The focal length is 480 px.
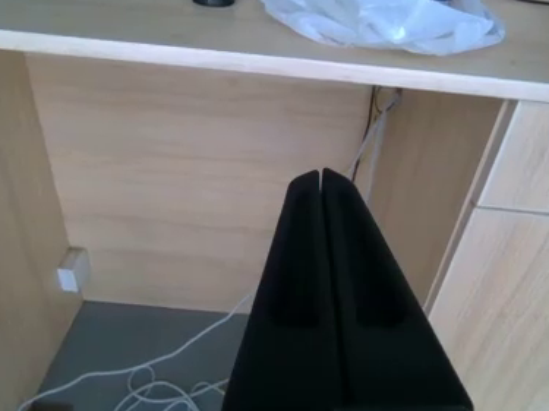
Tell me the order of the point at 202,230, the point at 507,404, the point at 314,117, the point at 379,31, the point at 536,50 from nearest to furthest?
1. the point at 379,31
2. the point at 536,50
3. the point at 507,404
4. the point at 314,117
5. the point at 202,230

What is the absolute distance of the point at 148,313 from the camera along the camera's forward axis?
121.3cm

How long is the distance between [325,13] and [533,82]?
0.644 feet

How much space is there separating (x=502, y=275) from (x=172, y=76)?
639 millimetres

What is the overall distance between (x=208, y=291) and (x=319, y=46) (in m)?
0.896

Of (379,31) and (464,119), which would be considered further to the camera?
(464,119)

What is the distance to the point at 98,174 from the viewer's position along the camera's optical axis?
100.4cm

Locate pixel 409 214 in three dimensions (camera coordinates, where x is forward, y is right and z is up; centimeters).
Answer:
(69.9, 19.6, -1.4)

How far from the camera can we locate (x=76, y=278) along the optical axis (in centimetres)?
113.3

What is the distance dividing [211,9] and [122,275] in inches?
33.72

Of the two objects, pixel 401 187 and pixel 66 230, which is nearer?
pixel 401 187

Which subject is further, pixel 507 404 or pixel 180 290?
pixel 180 290

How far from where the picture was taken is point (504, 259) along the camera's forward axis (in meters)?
0.530

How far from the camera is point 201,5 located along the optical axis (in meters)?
0.511

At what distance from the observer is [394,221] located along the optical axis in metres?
0.776

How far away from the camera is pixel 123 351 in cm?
113.1

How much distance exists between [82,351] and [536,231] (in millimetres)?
1019

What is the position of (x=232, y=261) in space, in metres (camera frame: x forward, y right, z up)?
(1.149, -0.108, -0.136)

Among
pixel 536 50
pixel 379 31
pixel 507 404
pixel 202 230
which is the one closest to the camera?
pixel 379 31

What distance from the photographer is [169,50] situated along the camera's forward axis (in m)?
0.408

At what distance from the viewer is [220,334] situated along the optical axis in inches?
46.32

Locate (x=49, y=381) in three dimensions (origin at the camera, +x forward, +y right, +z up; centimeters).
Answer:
(107.0, -51.3, -39.8)

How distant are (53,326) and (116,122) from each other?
517 millimetres
